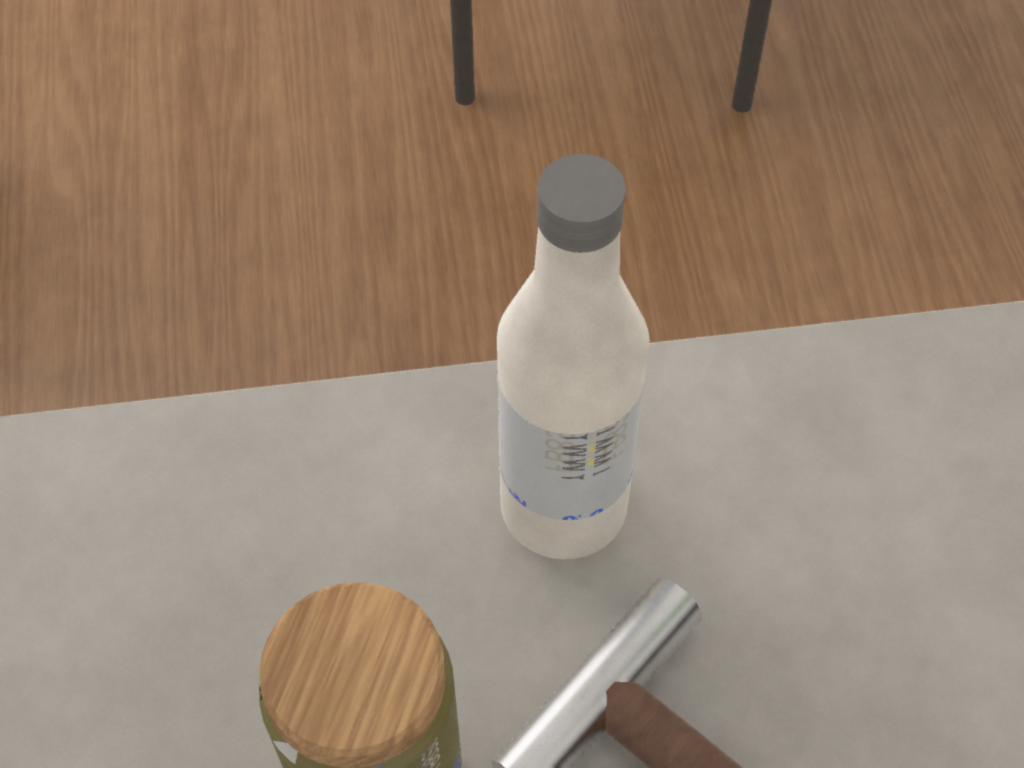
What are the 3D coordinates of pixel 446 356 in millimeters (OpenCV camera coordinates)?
(-80, -34, 1843)

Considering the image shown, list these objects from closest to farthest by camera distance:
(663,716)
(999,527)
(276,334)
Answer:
(663,716)
(999,527)
(276,334)

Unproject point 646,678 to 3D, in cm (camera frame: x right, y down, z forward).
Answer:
(5.8, 12.6, 64.5)

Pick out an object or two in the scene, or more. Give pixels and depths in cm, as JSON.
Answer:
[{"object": "bottle", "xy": [571, 370], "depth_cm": 56.6}]

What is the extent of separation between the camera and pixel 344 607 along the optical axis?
523 mm

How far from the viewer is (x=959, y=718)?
0.652m

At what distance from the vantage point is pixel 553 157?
2011mm

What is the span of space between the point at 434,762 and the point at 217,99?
1.665 m

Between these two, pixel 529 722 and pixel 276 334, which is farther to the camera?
pixel 276 334

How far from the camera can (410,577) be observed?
2.258ft

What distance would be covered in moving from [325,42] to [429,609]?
157.5 cm

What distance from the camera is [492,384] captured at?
743mm

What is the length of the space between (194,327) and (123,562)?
1.204 metres

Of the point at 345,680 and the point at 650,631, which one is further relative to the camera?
the point at 650,631

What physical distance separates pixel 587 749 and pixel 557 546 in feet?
0.313

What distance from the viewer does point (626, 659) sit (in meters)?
0.639

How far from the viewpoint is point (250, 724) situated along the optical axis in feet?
2.138

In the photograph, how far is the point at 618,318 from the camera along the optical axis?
0.560 m
